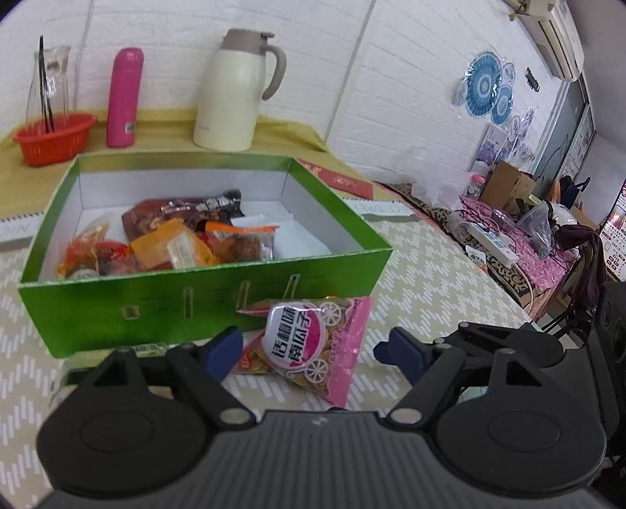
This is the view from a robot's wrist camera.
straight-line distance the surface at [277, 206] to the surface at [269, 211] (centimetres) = 2.0
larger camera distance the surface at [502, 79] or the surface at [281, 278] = surface at [502, 79]
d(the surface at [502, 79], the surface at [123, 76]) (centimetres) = 143.3
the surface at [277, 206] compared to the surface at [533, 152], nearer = surface at [277, 206]
